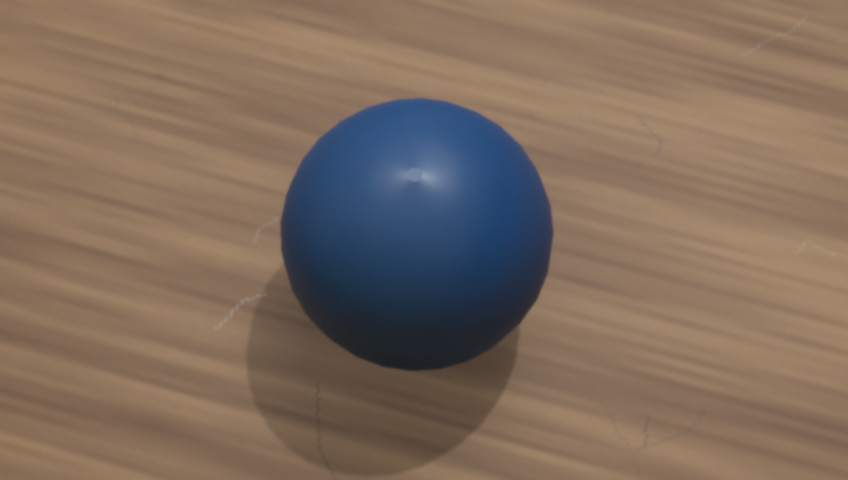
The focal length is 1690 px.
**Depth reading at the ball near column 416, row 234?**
Estimated at 324 millimeters.

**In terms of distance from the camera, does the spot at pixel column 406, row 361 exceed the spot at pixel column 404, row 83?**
Nope.

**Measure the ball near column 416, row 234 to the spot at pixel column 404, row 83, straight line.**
Roughly 83 millimeters in a straight line.

